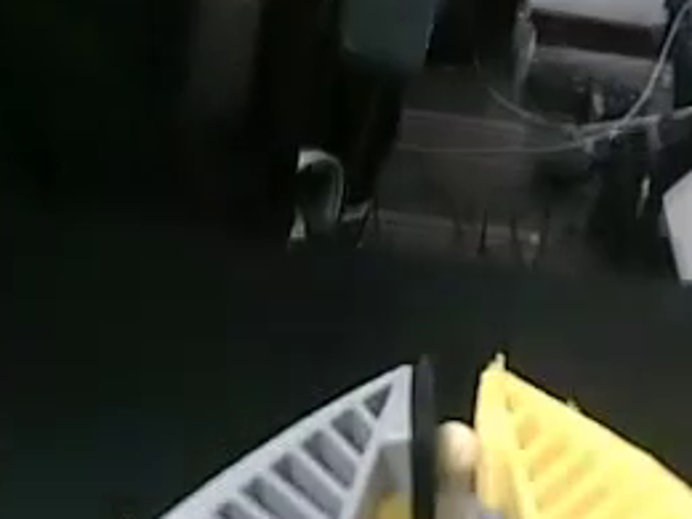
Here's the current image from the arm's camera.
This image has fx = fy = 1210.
What is the distance between the camera and point 491,94? [meters] Just the number.
1.709
What is the distance between the camera and point 632,25? [meters] Just the number.
1.603
What is the distance between the camera and point 342,509? [meters] Just the number.
0.108
What is the distance between the camera and point 440,275? [meters] Just the number.
0.621
What is the distance between the camera and point 392,336? [meters] Just the number.
0.587
